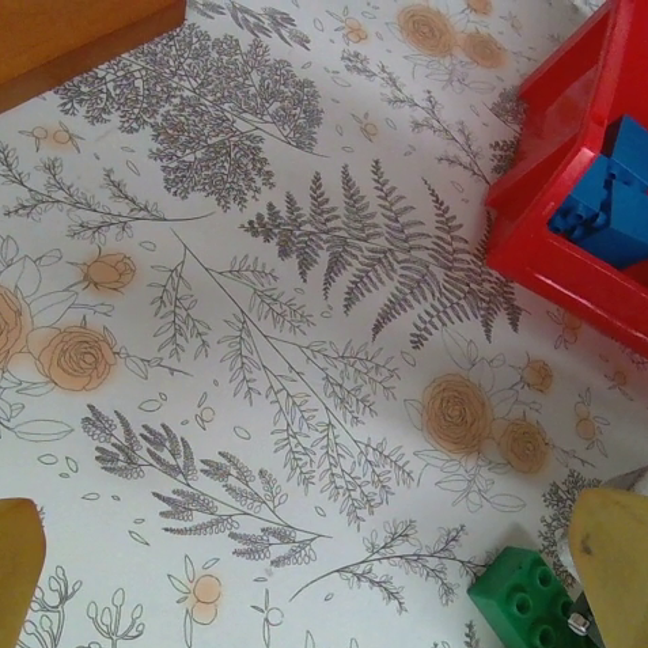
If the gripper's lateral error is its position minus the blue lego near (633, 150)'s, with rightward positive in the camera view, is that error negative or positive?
Negative

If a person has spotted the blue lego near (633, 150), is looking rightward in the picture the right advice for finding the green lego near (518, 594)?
No

